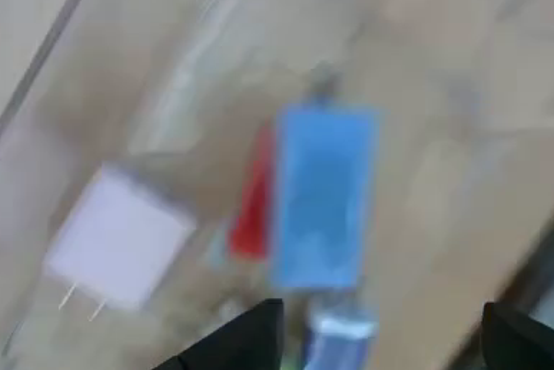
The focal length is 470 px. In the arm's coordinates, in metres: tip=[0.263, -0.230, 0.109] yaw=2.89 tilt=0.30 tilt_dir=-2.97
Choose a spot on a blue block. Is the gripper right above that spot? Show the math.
Blue block: pixel (322, 194)
Spot straight below the gripper: (336, 273)
Error right in the image ≈ -0.004 m
Error up in the image ≈ 0.025 m
Image right, in the arm's axes = (cos(yaw), sin(yaw)) = (cos(2.89), sin(2.89)) = (-0.969, 0.249)
Image up, in the arm's axes = (-sin(yaw), cos(yaw)) = (-0.249, -0.969)
Move = error right × image right + error up × image up = -0.004 × (-0.969, 0.249) + 0.025 × (-0.249, -0.969) = (-0.002, -0.025) m
New position = tip + move = (0.263, -0.230) + (-0.002, -0.025) = (0.261, -0.255) m
Distance to move = √((-0.002)² + (-0.025)²) = 0.025 m
Lined up (within 0.02 m)? 0.025 ≥ 0.02, so no
